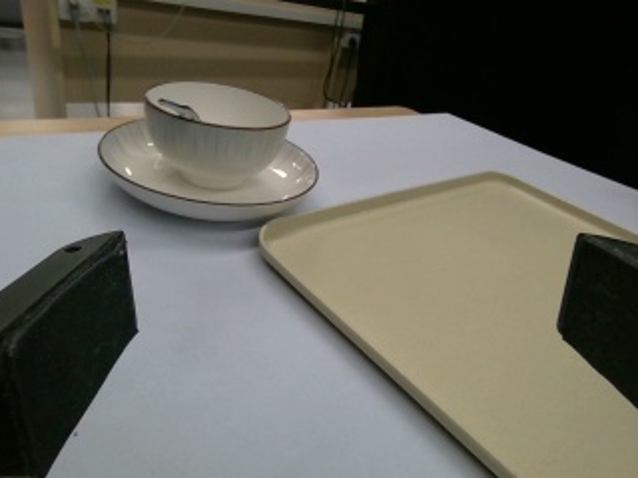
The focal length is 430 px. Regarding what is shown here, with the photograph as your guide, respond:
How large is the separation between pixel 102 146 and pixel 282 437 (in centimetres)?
26.6

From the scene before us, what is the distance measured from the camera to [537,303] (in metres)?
0.330

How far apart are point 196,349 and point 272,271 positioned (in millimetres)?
85

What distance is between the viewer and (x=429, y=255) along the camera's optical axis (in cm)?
35.4

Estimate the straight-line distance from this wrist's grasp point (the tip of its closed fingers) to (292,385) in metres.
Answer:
0.129

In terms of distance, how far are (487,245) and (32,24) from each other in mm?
1746

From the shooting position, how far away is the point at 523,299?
0.329 metres

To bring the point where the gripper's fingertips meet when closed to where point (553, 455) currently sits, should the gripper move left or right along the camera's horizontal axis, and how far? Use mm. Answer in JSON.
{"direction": "right", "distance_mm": 110}

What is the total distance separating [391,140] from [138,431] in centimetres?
51.7

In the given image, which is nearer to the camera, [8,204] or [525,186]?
[8,204]

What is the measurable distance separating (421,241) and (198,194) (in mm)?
190

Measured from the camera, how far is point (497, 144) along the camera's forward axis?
69.6cm

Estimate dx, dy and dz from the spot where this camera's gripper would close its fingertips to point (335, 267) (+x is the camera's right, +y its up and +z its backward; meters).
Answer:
(0.007, -0.018, -0.196)

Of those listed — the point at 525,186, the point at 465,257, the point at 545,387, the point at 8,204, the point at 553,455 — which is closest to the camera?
the point at 553,455

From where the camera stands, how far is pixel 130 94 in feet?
4.985

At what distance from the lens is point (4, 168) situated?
0.339 metres

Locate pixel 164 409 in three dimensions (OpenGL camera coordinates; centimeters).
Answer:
(-6.9, -7.6, -19.0)

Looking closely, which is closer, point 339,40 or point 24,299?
point 24,299

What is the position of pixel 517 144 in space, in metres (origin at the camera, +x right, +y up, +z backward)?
(0.324, 0.155, -0.720)

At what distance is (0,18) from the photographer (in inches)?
113.21

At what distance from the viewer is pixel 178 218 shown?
0.327 meters

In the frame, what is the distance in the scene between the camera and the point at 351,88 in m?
2.041

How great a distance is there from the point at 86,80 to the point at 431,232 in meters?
1.426

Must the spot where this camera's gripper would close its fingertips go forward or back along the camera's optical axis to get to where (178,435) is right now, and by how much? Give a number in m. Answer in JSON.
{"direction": "forward", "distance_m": 0.070}

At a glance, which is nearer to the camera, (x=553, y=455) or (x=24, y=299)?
(x=24, y=299)

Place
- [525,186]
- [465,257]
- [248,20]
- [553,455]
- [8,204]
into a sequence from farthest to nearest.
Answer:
[248,20]
[525,186]
[465,257]
[8,204]
[553,455]

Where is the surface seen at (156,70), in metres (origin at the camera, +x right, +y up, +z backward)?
(-0.586, 0.607, -1.530)
